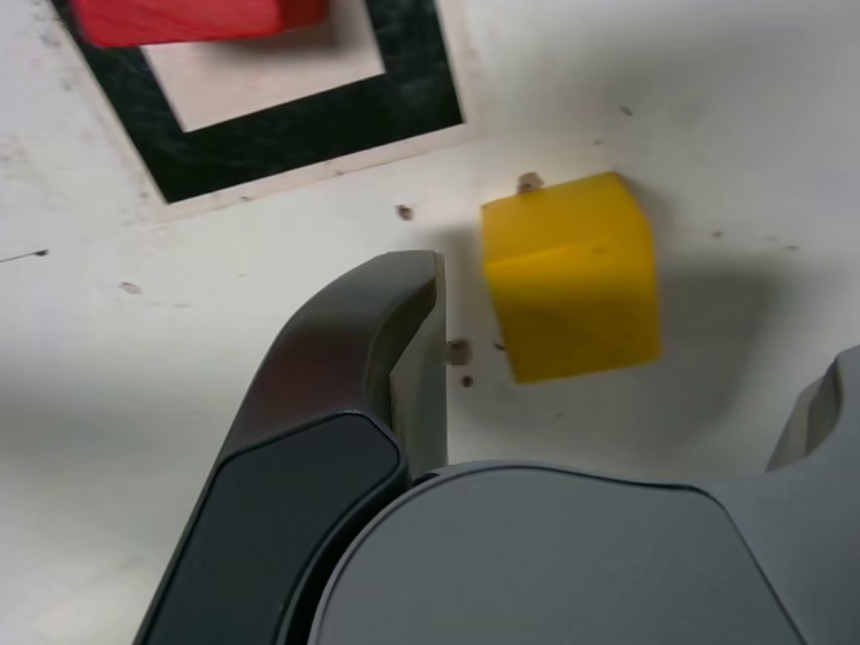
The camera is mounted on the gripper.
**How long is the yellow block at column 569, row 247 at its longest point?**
Around 2 in.

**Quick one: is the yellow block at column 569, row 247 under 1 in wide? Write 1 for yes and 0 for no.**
0

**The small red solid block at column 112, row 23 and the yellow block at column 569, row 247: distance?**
Around 4 in.

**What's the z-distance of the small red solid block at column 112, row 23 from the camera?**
Around 4 in.

